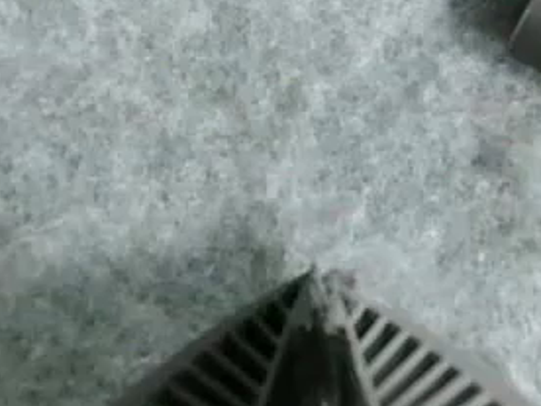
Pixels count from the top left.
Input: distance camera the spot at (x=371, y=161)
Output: 13.4 cm.
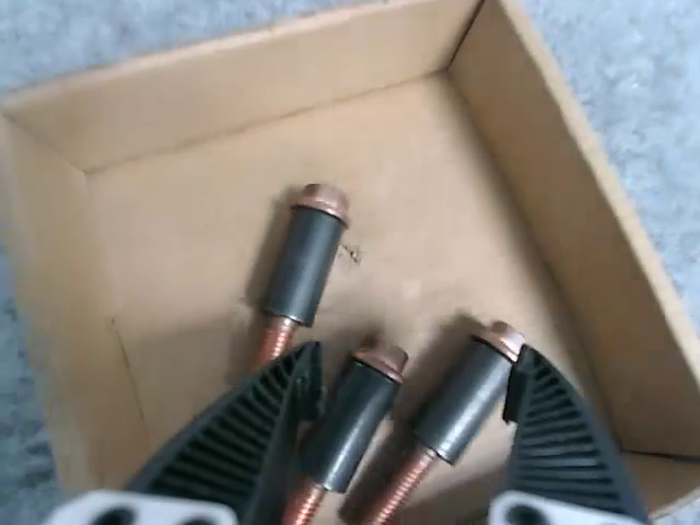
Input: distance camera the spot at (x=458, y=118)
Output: 19.0 cm.
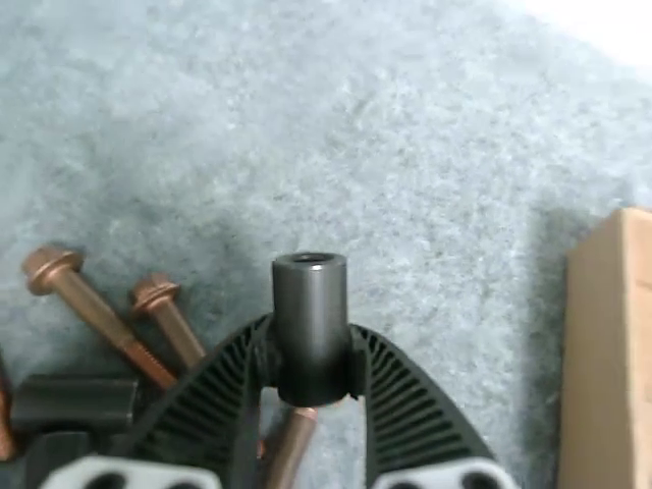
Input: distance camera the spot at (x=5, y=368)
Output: 14.9 cm.
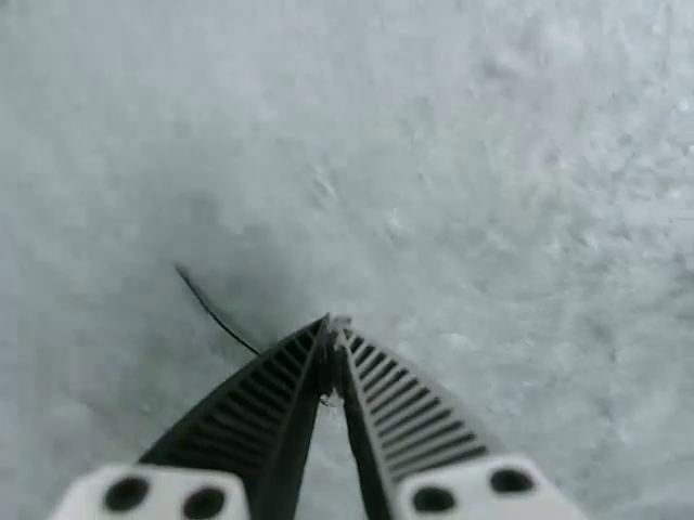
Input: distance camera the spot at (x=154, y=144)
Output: 29.9 cm.
